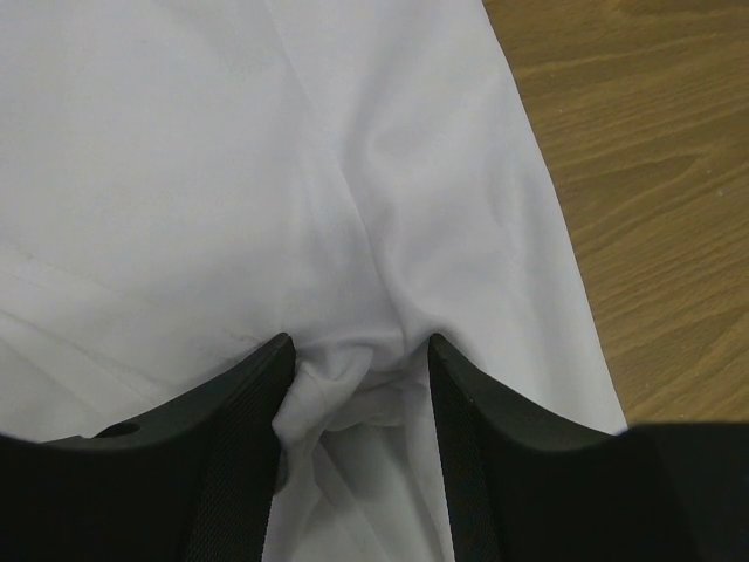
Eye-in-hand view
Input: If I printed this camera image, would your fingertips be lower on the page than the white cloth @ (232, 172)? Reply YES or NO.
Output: YES.
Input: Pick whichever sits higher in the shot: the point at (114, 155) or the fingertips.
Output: The point at (114, 155) is higher in the shot.
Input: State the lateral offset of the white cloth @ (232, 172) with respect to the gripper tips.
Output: Roughly 4.0 centimeters to the left for the white cloth @ (232, 172).
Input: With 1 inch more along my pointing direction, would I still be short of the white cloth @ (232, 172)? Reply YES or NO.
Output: YES
